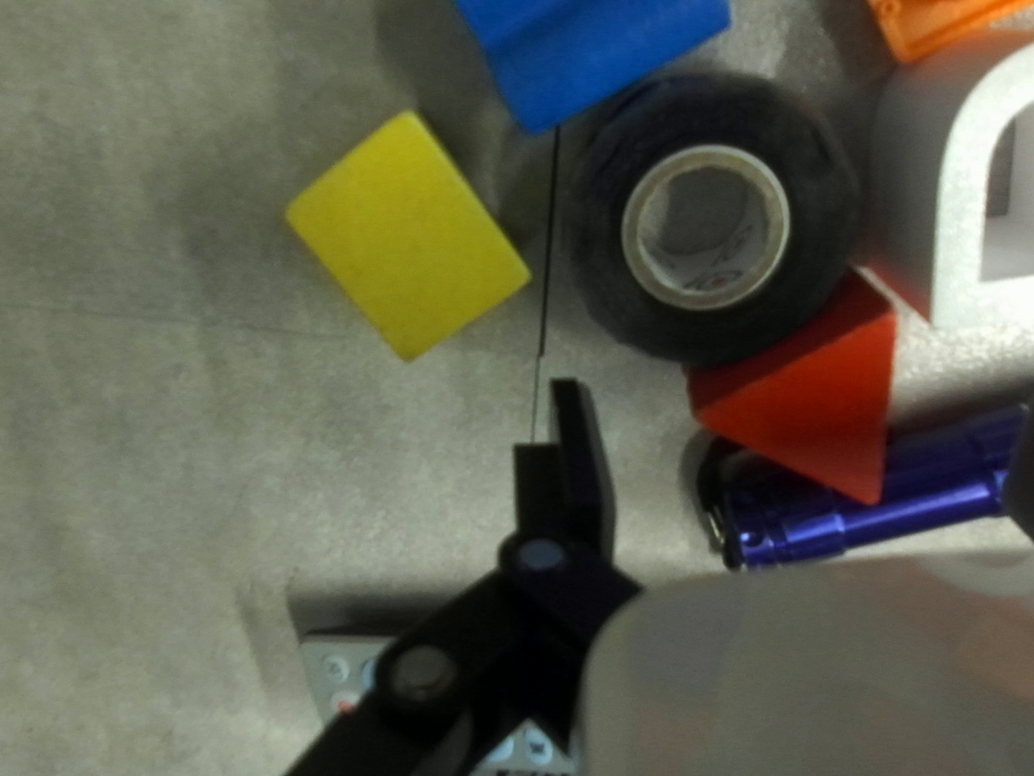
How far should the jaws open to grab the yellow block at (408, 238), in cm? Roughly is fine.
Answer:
3 centimeters, roughly.
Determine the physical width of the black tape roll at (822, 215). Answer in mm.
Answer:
Somewhere near 54 millimeters.
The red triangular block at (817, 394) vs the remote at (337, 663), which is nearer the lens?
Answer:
Going with the red triangular block.
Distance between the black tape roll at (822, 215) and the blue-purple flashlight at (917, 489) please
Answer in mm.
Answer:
It's about 74 millimeters.
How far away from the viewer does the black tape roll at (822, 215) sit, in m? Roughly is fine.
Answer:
Roughly 0.14 meters from the viewpoint.
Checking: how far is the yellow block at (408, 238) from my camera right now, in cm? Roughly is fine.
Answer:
The depth is 15 centimeters.
